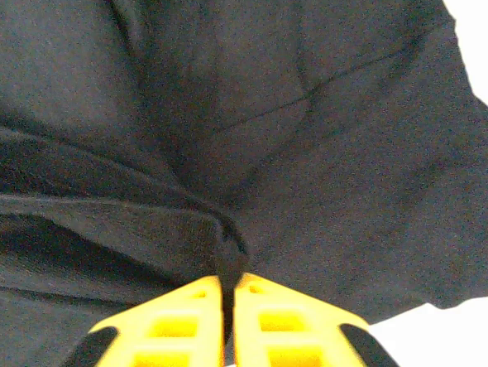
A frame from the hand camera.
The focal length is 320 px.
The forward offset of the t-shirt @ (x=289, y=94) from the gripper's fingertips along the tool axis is 7.2 centimeters.
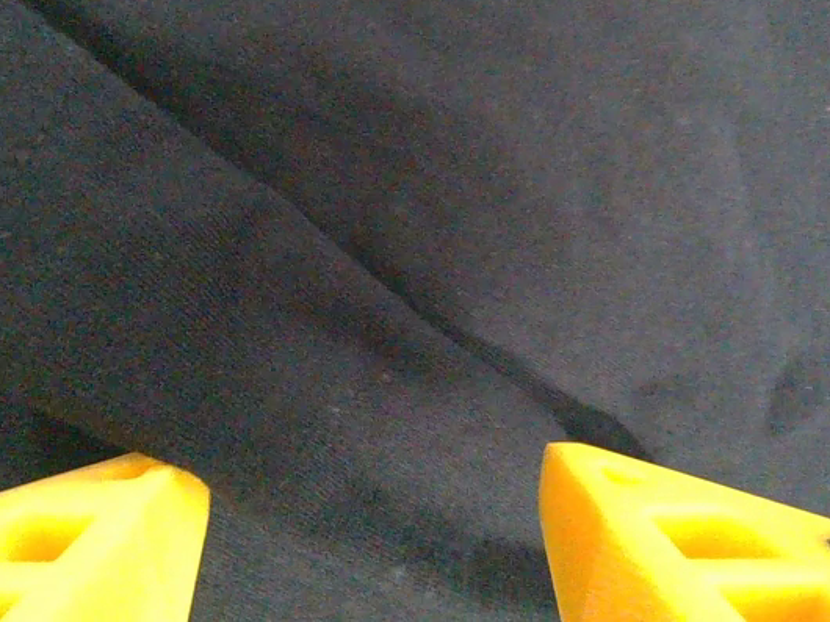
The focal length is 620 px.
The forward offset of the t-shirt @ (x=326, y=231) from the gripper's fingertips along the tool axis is 2.9 centimeters.
